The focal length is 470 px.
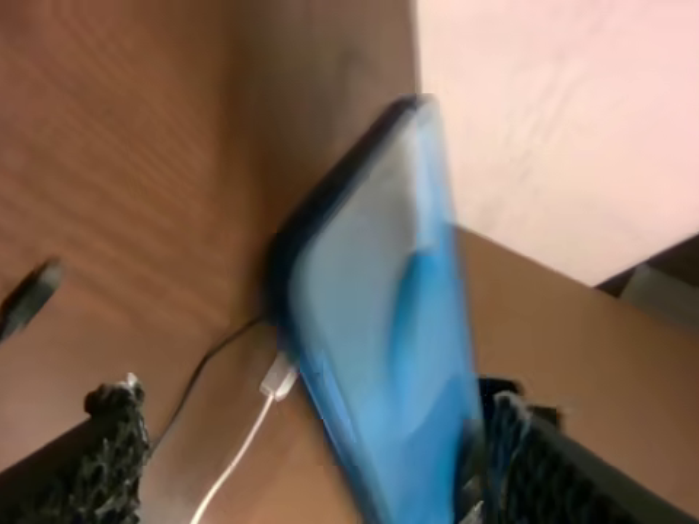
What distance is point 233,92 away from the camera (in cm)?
27.2

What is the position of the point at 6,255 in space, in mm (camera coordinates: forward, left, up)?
(192, 145, 3)

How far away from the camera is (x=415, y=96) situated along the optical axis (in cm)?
57.9

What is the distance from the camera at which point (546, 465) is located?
7.5 centimetres

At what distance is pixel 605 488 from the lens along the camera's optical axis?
6.4 cm

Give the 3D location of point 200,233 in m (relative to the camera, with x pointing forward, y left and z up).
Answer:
(0.311, 0.100, 0.019)

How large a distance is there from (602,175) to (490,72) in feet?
0.63

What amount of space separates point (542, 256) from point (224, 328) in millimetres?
699

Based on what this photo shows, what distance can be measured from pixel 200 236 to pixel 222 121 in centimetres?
8.0

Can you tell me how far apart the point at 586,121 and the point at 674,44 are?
0.439 ft

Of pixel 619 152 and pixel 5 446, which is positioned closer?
pixel 5 446

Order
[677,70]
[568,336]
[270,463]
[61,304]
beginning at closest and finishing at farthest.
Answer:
[61,304]
[677,70]
[270,463]
[568,336]

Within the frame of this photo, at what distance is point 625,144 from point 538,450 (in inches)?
19.74

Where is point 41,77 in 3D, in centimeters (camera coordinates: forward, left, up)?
(17.0, 11.5, 6.9)

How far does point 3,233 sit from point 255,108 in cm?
16.5

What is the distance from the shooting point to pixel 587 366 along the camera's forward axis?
88.5 centimetres

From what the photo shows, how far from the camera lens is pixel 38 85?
170 millimetres

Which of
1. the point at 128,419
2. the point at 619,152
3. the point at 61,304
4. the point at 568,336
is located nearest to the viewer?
the point at 128,419

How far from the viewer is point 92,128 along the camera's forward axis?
20.0cm

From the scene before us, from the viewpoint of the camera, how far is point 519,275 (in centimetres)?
94.8

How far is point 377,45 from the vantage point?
16.42 inches

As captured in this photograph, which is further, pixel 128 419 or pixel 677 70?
pixel 677 70

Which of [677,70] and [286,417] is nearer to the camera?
[677,70]
